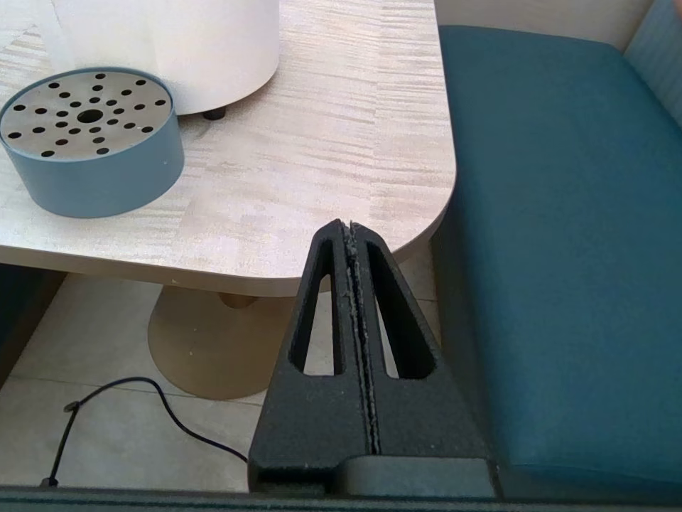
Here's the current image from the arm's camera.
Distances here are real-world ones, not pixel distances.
Query: The spot at pixel (125, 129) is how far from the spot at pixel (105, 422)? Roughly is fine.
Result: 840 millimetres
Query: Given the spot at pixel (214, 341) and the spot at pixel (545, 480), return the one closer to the camera.
Result: The spot at pixel (545, 480)
Query: What's the camera's distance to the spot at pixel (3, 291)? Roughly is fine.
Result: 884 millimetres
